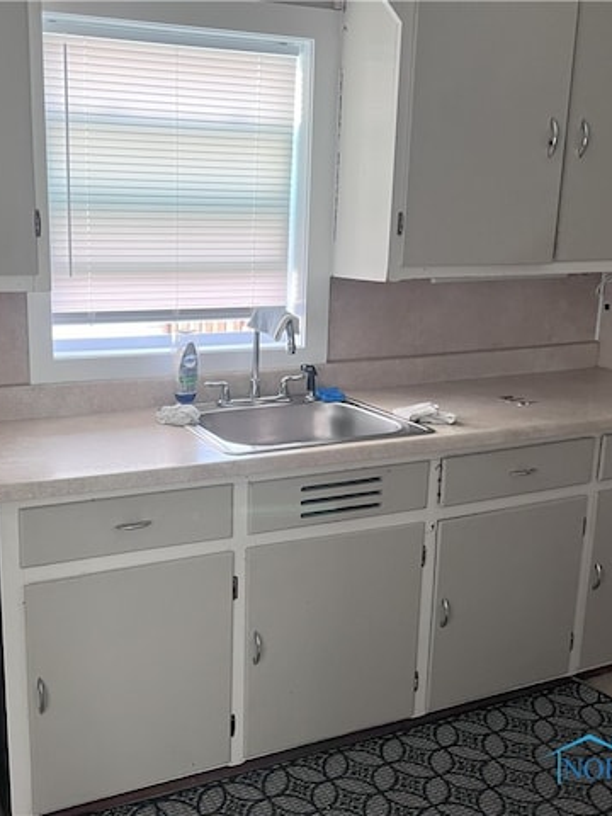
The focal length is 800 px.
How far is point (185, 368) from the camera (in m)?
2.336
